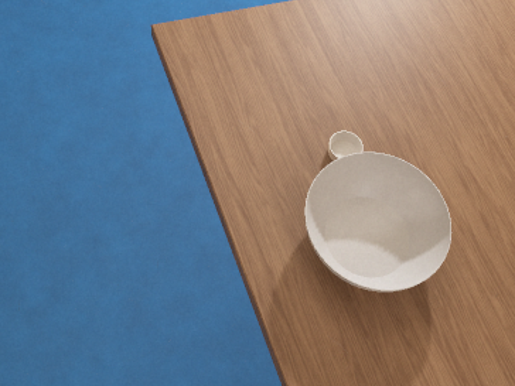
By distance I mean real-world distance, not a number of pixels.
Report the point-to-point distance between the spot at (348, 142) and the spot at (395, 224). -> roughly 0.154 metres
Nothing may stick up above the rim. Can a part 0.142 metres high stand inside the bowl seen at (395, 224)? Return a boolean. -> false
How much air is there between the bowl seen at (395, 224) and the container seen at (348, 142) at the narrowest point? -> roughly 0.028 metres
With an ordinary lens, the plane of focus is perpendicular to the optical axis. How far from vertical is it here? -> roughly 62°
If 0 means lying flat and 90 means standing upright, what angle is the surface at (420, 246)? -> roughly 49°
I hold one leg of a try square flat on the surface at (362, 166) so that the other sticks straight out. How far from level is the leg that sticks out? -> roughly 27°
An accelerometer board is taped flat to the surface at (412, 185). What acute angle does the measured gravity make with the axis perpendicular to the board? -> roughly 61°
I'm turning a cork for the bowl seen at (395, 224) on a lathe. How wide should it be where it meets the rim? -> roughly 0.209 metres
